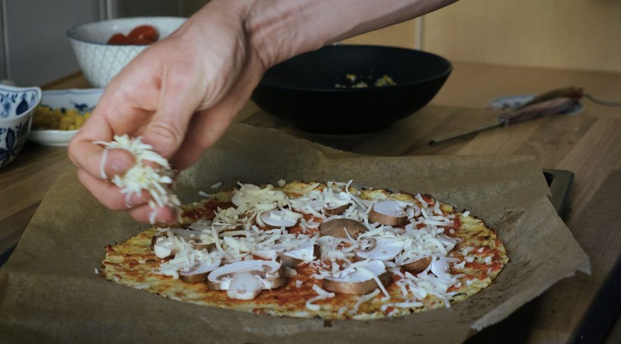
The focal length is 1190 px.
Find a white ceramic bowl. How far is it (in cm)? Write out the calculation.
Position in the image: (108, 54)
Edges: (78, 59), (185, 18)
Apparent size = √((185 − 78)² + (59 − 18)²) = 115 px
Physical size ≈ 12.9 cm
Depth = focal length × physical size ÷ apparent size = 1190 × 12.9 ÷ 115 = 133.5 cm
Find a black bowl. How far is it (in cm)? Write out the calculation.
Position in the image: (350, 107)
Edges: (251, 97), (447, 77)
Apparent size = √((447 − 251)² + (97 − 77)²) = 197 px
Physical size ≈ 20.1 cm
Depth = focal length × physical size ÷ apparent size = 1190 × 20.1 ÷ 197 = 121.4 cm
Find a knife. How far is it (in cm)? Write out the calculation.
Position in the image: (517, 116)
Edges: (429, 142), (580, 96)
Apparent size = √((580 − 429)² + (142 − 96)²) = 158 px
Physical size ≈ 17.5 cm
Depth = focal length × physical size ÷ apparent size = 1190 × 17.5 ÷ 158 = 131.8 cm
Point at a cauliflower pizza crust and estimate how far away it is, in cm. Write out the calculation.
Position in the image: (313, 252)
Edges: (105, 255), (506, 252)
Apparent size = √((506 − 105)² + (255 − 252)²) = 401 px
Physical size ≈ 31.9 cm
Depth = focal length × physical size ÷ apparent size = 1190 × 31.9 ÷ 401 = 94.7 cm
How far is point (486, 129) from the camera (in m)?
1.28
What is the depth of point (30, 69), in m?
1.47
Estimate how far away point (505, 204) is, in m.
1.02
